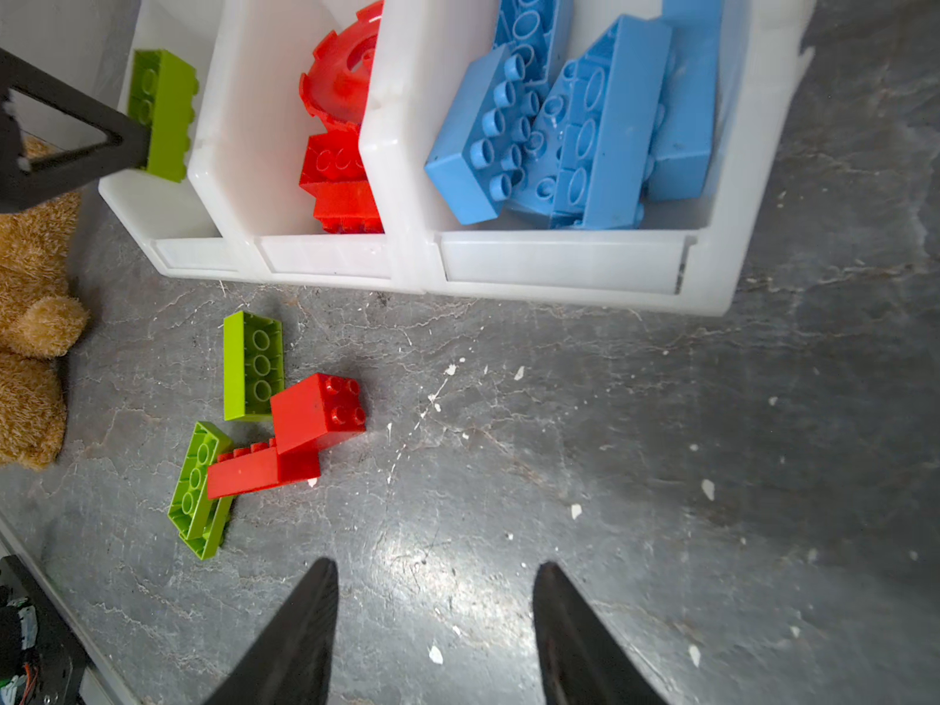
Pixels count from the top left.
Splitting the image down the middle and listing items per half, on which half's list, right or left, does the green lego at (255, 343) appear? left
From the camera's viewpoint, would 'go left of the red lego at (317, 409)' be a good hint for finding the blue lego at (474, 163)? no
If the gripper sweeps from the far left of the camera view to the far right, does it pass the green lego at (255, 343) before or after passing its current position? before
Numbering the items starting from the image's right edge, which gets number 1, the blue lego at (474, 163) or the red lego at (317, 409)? the blue lego
